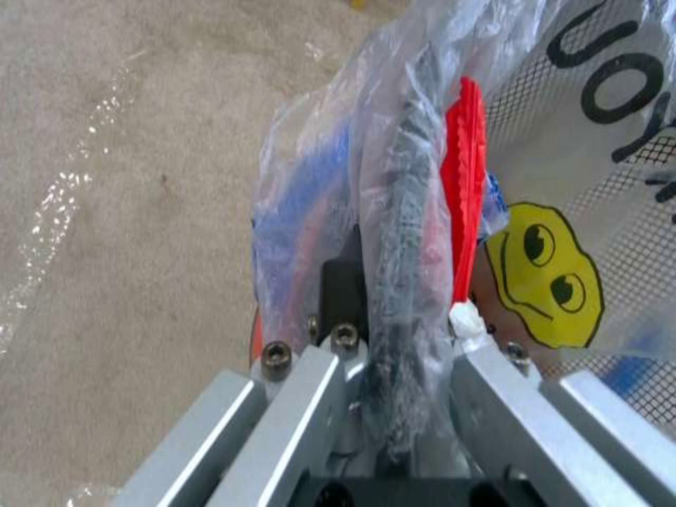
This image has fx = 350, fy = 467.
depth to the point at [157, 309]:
462 millimeters
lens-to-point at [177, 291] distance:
479 millimeters
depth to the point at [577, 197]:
183 millimeters
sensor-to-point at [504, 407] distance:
73 millimeters
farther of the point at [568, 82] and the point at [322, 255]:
the point at [568, 82]
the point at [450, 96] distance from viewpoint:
96 millimeters
